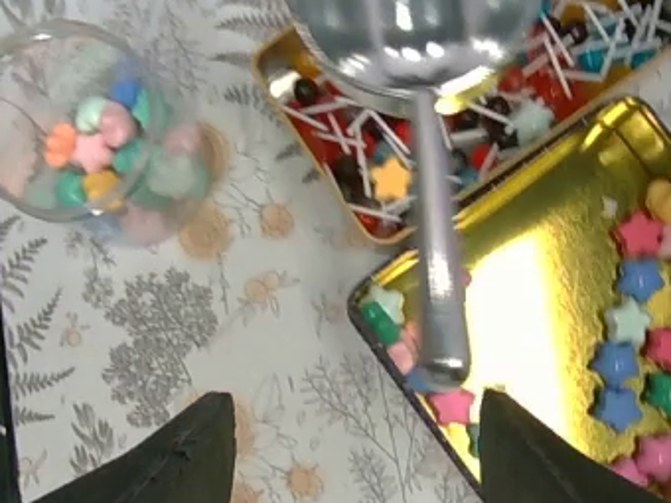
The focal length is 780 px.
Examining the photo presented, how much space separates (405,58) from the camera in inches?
7.13

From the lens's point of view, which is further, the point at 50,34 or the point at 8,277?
the point at 8,277

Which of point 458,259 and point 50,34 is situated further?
point 50,34

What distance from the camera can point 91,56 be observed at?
0.375 metres

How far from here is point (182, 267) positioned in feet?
1.379

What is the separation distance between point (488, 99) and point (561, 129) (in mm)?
51

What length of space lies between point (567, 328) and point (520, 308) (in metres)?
0.027

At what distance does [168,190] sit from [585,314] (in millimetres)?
219

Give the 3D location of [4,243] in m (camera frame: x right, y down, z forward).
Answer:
(-0.180, -0.004, 0.429)

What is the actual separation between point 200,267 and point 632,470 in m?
0.246

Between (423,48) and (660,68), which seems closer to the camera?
(423,48)

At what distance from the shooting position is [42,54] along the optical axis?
36.5 centimetres

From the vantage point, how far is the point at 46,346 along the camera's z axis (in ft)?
1.379

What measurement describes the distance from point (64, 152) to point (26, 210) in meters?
0.071

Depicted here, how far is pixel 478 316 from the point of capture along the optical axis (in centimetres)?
40.1

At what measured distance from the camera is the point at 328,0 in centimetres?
18.7

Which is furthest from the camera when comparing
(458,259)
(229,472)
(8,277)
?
(8,277)

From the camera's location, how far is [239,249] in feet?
1.375

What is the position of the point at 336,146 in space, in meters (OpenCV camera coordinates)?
(0.001, -0.053, 0.407)

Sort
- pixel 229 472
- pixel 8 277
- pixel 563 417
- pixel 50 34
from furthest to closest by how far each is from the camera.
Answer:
pixel 8 277 → pixel 563 417 → pixel 50 34 → pixel 229 472

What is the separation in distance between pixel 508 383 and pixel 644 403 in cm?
6.9

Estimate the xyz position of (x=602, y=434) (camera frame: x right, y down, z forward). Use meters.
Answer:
(0.138, 0.094, 0.388)

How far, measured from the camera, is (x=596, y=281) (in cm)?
39.8
